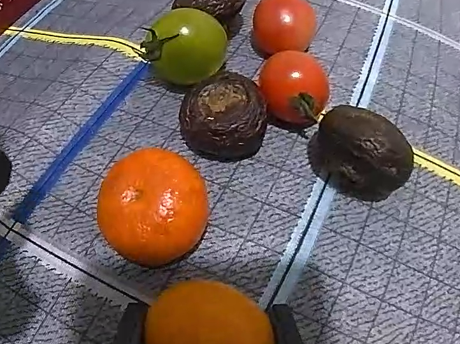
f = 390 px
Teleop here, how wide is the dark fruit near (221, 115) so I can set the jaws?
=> 34 millimeters
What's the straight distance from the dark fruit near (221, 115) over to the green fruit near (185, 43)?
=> 38 millimeters
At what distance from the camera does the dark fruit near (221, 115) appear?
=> 142 millimeters
